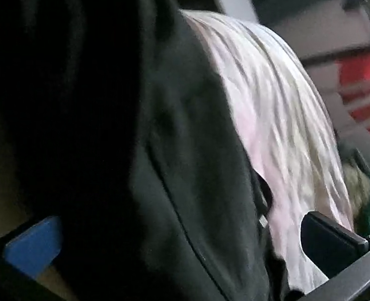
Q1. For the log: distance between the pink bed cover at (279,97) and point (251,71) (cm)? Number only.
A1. 9.0

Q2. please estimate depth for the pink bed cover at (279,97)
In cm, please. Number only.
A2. 61.0

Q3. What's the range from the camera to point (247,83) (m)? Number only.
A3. 0.528

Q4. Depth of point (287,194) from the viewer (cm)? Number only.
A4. 54.7

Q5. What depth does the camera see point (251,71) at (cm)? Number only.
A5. 55.0

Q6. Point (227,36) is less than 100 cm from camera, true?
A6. Yes.

